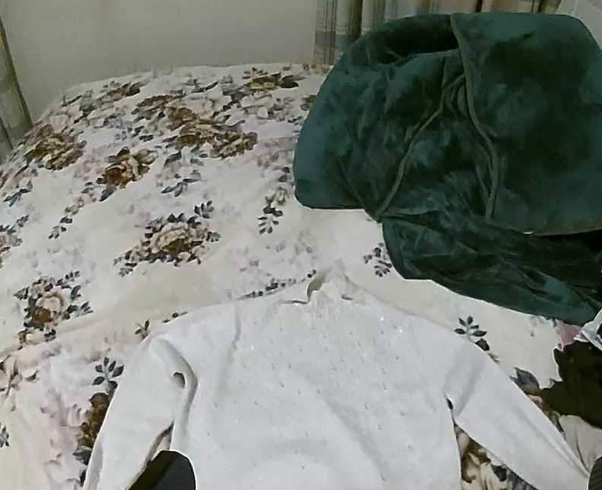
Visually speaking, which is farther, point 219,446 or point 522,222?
point 522,222

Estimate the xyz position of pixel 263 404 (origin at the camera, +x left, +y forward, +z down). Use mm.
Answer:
(51, 566, 196)

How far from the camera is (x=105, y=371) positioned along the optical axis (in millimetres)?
618

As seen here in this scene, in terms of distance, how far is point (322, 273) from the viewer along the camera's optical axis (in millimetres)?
726

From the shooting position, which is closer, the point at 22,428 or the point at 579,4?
the point at 22,428

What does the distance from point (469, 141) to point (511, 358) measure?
1.309 feet

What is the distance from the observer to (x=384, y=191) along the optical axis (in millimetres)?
801

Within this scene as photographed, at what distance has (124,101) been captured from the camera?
3.982 feet

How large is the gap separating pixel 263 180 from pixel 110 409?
0.510m

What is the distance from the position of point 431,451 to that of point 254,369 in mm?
252

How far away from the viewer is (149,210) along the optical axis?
2.837 ft

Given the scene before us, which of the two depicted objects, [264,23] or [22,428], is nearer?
[22,428]

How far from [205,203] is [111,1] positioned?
1.002m

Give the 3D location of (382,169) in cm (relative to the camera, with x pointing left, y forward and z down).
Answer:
(-13.9, 81.4, -13.5)

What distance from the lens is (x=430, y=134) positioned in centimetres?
82.1

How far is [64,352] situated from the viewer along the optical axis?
2.105 ft

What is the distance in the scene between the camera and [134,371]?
611 mm

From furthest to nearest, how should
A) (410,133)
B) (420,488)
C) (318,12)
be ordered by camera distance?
(318,12), (410,133), (420,488)

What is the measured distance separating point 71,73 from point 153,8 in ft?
1.337

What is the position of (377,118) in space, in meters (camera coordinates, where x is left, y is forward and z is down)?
(-0.136, 0.856, -0.241)

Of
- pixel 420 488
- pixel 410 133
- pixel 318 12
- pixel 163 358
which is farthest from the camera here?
pixel 318 12

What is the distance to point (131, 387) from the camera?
0.593 metres

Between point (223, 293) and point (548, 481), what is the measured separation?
53.0 centimetres
